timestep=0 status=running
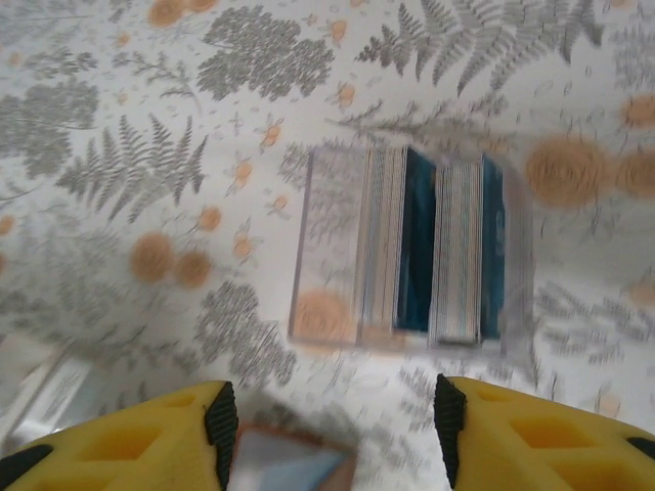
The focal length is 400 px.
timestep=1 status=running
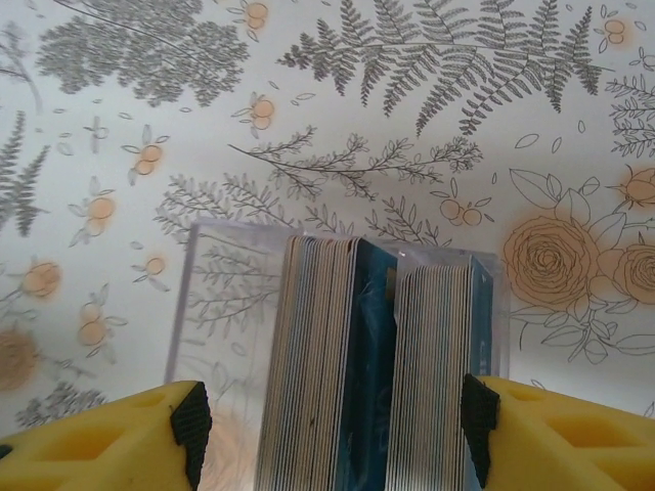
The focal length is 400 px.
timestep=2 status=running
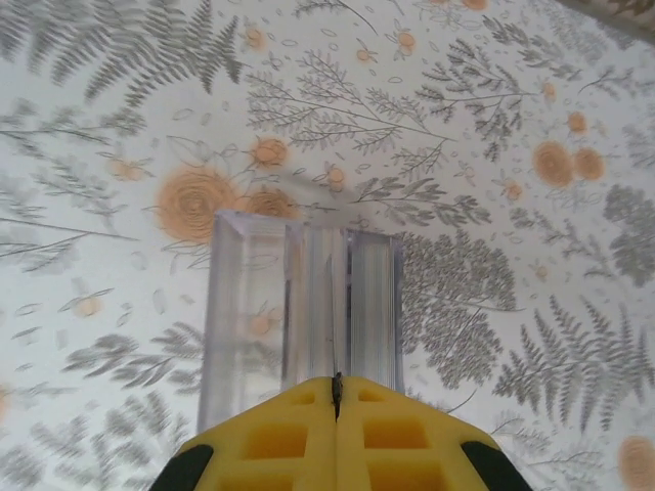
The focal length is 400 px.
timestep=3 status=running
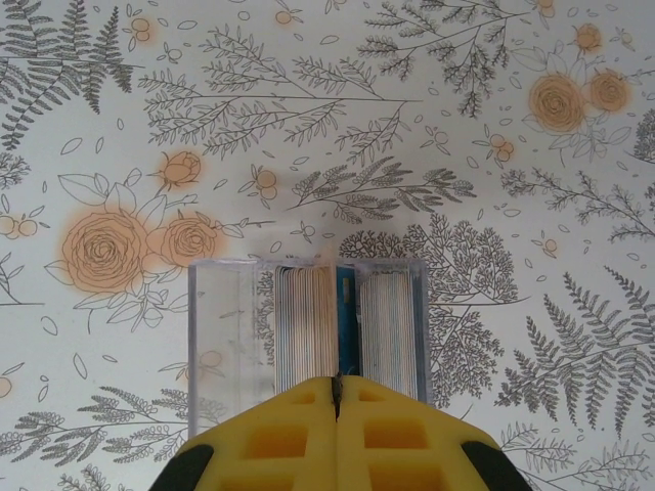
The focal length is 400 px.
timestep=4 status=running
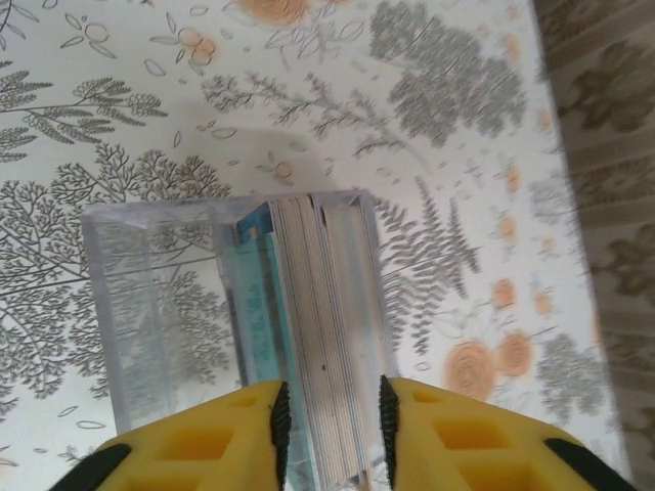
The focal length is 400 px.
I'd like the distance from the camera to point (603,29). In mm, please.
About 304 millimetres
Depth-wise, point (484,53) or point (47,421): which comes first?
Point (47,421)
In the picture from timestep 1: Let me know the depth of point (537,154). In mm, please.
About 186 millimetres
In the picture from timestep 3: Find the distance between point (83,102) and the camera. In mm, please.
About 208 millimetres
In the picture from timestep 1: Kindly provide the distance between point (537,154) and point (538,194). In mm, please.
About 20 millimetres
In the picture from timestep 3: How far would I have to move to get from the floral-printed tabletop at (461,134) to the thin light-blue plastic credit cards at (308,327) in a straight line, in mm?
About 162 millimetres
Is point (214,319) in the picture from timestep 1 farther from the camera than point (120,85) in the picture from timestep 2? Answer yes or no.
No
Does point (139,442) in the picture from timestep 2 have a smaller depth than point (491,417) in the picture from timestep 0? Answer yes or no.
No
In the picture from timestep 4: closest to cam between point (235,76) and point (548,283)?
Point (235,76)
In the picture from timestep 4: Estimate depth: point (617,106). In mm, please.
About 303 millimetres
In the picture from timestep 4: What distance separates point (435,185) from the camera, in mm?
About 238 millimetres
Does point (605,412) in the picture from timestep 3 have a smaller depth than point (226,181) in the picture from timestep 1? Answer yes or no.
No
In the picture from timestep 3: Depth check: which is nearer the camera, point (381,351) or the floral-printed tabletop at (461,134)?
Point (381,351)
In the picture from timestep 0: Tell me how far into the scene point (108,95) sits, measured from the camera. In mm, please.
About 367 millimetres
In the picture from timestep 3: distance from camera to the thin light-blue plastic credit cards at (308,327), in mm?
About 147 millimetres
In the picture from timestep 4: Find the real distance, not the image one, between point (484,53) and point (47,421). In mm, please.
About 311 millimetres
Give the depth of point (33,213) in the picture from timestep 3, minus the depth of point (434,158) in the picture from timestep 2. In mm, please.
-94 millimetres
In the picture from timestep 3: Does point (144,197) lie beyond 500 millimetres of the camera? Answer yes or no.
No
